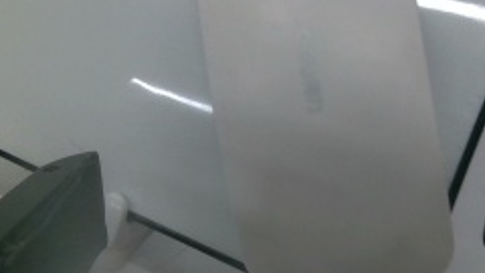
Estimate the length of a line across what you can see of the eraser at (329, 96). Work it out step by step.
Actual size ≈ 6.2 cm
Endpoints: (215, 116), (429, 79)
Size in the image = √((429 − 215)² + (116 − 79)²) = 217 px
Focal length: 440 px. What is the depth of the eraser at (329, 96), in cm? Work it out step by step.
Depth = focal length × actual size / size in the image = 440 × 6.2 / 217 = 12.6 cm
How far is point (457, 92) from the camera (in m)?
0.13
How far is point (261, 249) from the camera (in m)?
0.13
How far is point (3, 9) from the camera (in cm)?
18.5
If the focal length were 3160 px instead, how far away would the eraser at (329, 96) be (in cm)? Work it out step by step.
Depth = focal length × actual size / size in the image = 3160 × 6.2 / 217 = 90.3 cm
